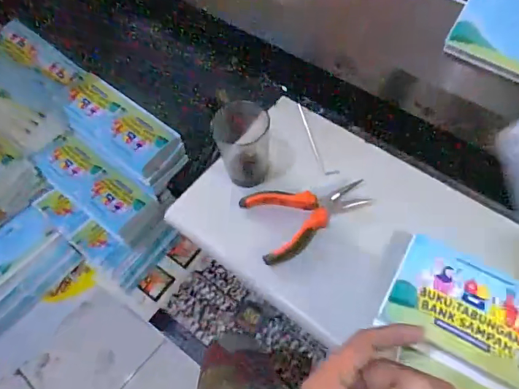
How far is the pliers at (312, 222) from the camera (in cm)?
50.5
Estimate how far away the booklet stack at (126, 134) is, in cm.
99.1
